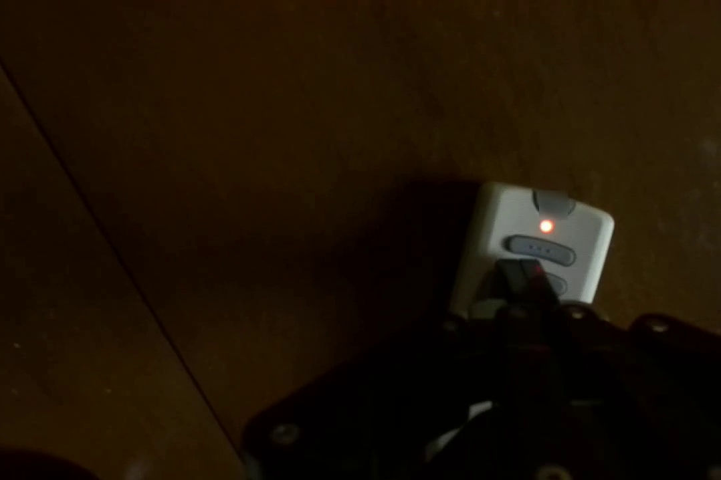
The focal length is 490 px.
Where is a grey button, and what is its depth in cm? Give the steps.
Pixel: (530, 246)
Opposite edges: (506, 240), (575, 257)
Apparent size = sqrt((575 - 506)**2 + (257 - 240)**2) = 71 px
True size ~ 2.7 cm
Depth = focal length * true size / apparent size = 490 * 2.7 / 71 = 18.6 cm
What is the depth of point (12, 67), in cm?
17.4
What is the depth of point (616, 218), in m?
0.198
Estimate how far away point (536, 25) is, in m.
0.181
